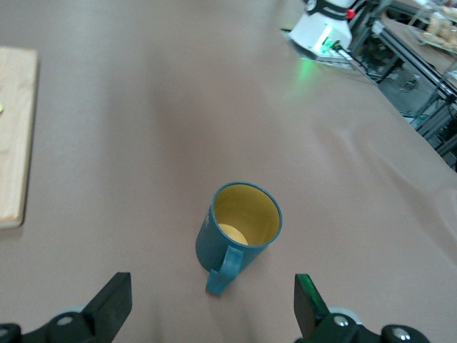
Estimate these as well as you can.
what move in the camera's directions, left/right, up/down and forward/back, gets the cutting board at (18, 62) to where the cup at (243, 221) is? right 35.9 centimetres, down 24.3 centimetres, back 7.1 centimetres
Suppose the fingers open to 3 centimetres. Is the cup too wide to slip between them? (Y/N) Y
